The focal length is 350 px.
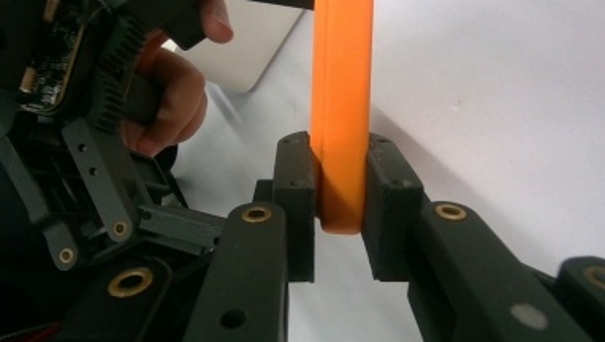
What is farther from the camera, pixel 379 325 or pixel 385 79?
pixel 385 79

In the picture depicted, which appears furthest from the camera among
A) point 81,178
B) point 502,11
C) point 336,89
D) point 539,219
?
point 502,11

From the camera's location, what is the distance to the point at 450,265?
0.060 m

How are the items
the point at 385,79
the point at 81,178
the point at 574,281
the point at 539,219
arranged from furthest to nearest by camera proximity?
the point at 385,79, the point at 539,219, the point at 81,178, the point at 574,281

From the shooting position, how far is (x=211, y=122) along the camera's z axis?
394mm

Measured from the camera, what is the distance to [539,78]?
19.1 cm

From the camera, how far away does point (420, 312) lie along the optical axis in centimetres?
7.7

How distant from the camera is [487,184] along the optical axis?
19.9cm

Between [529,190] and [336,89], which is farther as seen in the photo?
[529,190]

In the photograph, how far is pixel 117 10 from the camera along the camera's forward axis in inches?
5.48

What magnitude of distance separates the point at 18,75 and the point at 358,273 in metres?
0.214

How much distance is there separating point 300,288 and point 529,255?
161 mm

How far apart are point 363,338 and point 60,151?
0.679 ft

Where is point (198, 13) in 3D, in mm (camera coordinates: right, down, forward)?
(-49, -76, 165)

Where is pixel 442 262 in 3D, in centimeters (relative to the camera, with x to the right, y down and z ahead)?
(2.6, 1.7, 6.3)

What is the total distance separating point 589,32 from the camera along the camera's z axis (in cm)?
18.0

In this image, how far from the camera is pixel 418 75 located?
240mm

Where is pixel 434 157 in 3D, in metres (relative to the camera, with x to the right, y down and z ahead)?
(0.086, -0.009, 0.222)

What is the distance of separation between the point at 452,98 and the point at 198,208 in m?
0.279

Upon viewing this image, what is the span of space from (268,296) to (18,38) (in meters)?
0.140

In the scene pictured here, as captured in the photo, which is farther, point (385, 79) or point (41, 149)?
point (385, 79)

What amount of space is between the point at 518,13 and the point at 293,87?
18.1 centimetres

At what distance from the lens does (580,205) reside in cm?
17.0
